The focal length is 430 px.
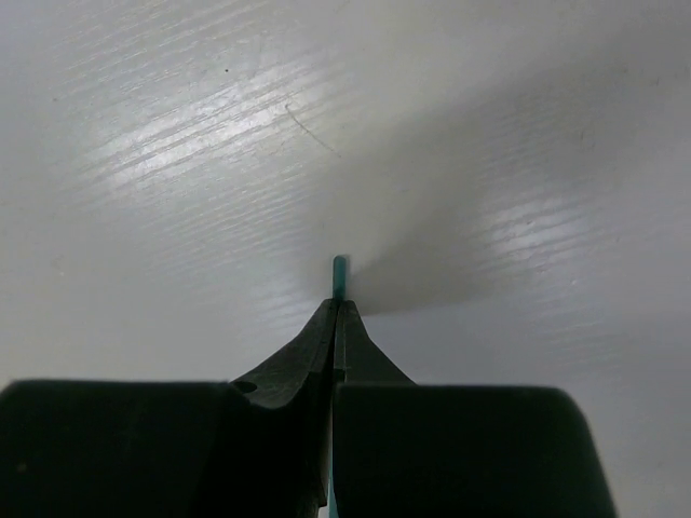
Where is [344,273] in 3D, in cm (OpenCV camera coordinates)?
(-0.3, 0.6, 14.6)

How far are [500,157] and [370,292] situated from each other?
0.061 metres

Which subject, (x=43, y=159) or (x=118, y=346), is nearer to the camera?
(x=43, y=159)

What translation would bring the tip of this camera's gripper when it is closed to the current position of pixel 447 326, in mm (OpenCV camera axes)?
(39, 6, 3)

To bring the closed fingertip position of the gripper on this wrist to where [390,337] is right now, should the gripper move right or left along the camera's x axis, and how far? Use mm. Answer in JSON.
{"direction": "right", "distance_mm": 19}

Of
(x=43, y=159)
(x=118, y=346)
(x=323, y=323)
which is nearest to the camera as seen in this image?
(x=323, y=323)

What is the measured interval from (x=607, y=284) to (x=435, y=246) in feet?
0.196

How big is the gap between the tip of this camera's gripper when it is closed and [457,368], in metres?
0.051

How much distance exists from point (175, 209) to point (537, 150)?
116 mm

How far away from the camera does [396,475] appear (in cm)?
2.9

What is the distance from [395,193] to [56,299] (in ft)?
0.437

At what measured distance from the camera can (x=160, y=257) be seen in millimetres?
148

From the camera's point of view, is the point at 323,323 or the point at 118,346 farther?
the point at 118,346

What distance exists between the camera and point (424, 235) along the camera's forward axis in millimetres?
139

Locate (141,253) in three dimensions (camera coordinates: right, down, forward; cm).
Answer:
(-7.5, -0.1, 14.8)

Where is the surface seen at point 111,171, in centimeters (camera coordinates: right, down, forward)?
(-7.9, -2.8, 13.7)

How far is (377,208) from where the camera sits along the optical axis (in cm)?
13.6

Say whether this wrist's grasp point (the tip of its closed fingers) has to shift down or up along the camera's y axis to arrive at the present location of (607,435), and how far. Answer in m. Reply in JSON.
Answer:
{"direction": "down", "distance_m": 0.053}

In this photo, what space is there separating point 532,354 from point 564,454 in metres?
0.136

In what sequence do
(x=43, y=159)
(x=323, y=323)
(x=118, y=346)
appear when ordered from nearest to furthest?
(x=323, y=323)
(x=43, y=159)
(x=118, y=346)

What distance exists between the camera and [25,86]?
128 mm

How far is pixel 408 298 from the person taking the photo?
0.149 m

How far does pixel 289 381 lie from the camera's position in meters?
0.078

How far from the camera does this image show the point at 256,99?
0.125 metres

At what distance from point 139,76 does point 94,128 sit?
0.077 ft

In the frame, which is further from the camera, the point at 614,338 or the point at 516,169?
the point at 614,338

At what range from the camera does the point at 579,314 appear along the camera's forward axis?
14.7 cm
